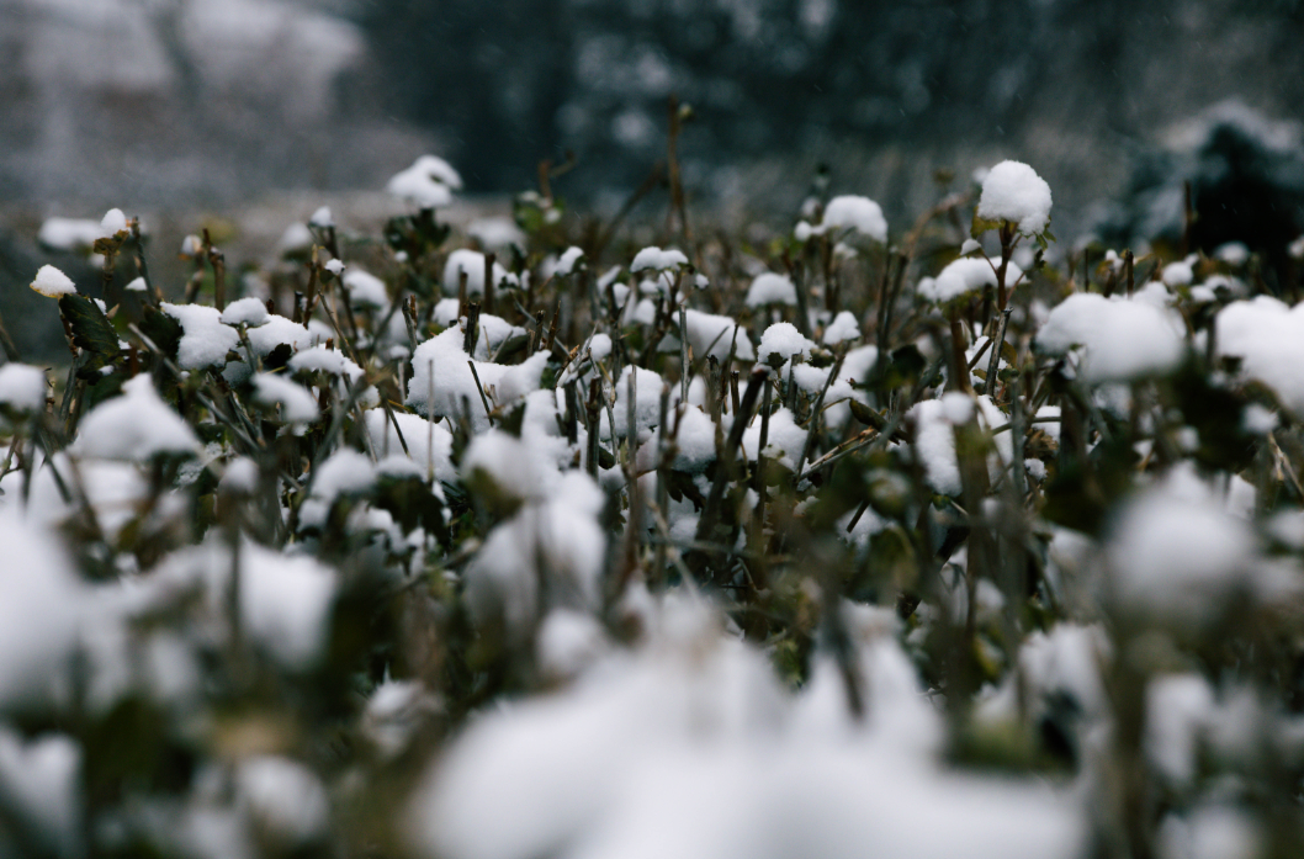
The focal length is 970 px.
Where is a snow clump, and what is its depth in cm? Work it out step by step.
Pixel: (1114, 337)
Endpoints: (1042, 325), (1185, 346)
Size in pixels = √((1185 - 1042)² + (346 - 325)²) = 145 px
Physical size ≈ 6.0 cm
Depth = focal length × physical size / size in pixels = 970 × 6.0 / 145 = 40.1 cm
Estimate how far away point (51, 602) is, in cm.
32.5
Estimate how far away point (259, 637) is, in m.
0.36
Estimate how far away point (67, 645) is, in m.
0.33
